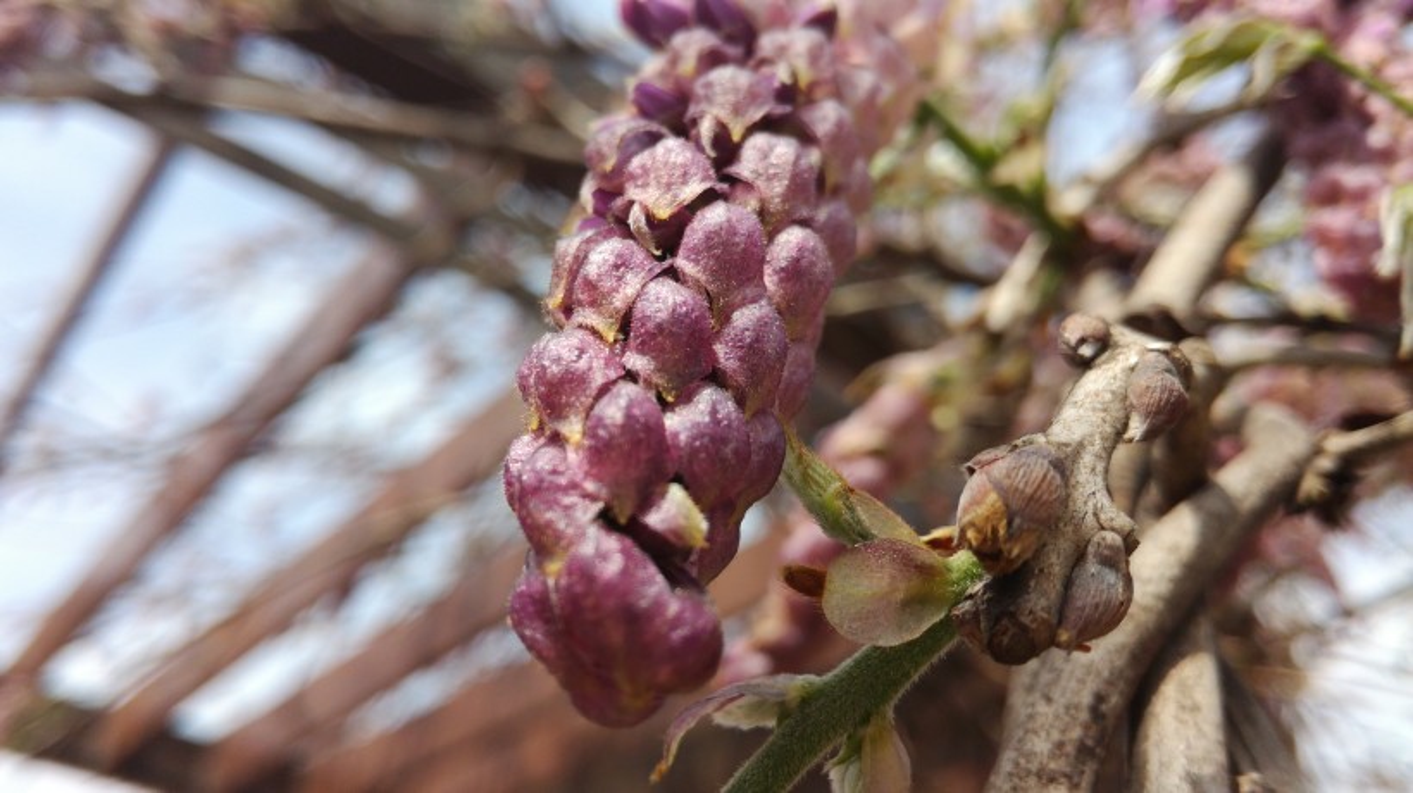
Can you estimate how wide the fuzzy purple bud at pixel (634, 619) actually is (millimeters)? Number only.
6

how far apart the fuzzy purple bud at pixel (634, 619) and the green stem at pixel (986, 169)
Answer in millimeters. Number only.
105

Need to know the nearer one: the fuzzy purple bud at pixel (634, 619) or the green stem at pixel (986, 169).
fuzzy purple bud

